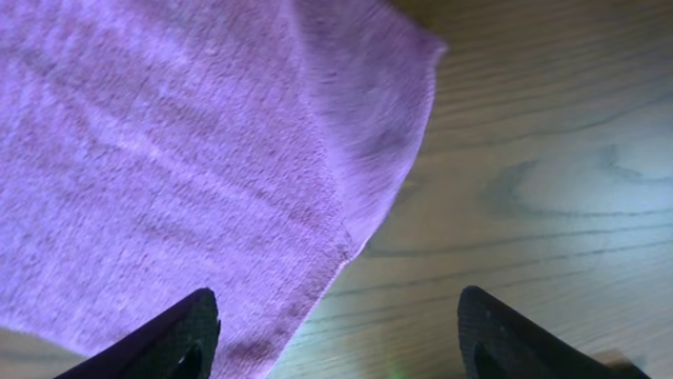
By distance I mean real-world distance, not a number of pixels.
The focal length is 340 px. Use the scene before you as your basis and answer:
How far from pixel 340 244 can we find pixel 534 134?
0.139 m

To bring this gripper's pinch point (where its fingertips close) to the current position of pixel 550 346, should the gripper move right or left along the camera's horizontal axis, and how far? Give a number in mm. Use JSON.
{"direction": "right", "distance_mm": 40}

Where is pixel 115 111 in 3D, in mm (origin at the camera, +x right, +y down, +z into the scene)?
(-111, -39, 172)

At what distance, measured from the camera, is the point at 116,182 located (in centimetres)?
18.3

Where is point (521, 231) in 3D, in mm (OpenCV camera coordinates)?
(128, 29, 231)

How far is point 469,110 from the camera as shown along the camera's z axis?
0.199 metres

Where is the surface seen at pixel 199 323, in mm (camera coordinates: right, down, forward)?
(-33, 33, 83)

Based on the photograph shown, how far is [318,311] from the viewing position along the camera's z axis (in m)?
0.227

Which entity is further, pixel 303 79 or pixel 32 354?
pixel 32 354

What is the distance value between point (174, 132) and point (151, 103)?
0.056 feet

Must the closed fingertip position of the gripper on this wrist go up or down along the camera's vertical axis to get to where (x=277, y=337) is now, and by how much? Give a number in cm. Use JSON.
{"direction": "down", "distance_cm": 6.6}

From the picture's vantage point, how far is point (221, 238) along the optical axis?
7.96 inches

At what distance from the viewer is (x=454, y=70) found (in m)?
0.190

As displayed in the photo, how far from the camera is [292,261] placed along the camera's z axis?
8.43 inches

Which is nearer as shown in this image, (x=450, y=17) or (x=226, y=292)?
(x=450, y=17)

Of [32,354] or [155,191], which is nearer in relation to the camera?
[155,191]

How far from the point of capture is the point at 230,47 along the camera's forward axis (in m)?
0.170

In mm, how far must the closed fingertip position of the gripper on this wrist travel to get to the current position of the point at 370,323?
157

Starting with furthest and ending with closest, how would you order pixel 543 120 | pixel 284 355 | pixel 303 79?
1. pixel 284 355
2. pixel 543 120
3. pixel 303 79

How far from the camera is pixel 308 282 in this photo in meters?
0.220

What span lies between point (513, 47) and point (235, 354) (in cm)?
25.8

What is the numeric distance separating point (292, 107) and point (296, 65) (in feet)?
0.071

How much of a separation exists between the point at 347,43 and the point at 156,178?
0.413 ft

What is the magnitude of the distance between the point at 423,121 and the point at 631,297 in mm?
232

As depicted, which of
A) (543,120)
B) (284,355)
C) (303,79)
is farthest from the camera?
(284,355)

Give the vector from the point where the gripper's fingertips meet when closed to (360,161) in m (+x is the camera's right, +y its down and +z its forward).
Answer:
(0.016, -0.050, 0.104)

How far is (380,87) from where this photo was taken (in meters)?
0.187
